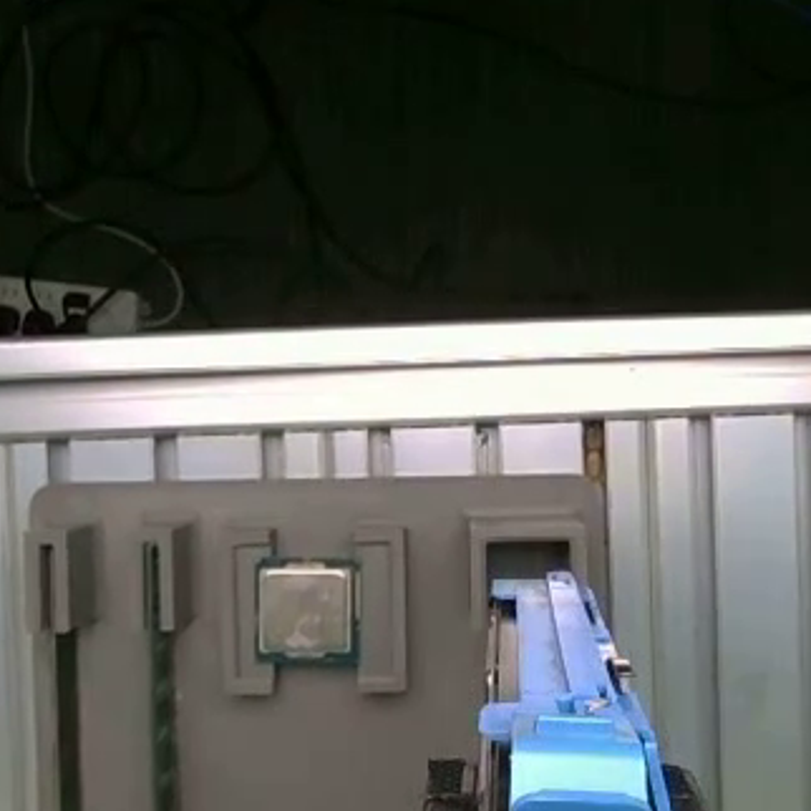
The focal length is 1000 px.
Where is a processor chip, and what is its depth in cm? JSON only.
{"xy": [303, 595], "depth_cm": 35.0}
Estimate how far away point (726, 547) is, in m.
0.376
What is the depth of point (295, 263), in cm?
121.0
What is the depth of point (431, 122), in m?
1.210
